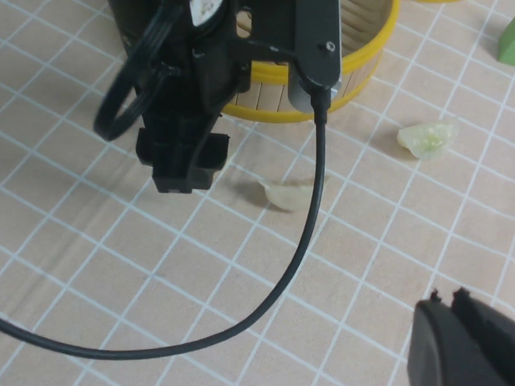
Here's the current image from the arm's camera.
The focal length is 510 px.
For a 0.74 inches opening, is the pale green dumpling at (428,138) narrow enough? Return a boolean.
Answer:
false
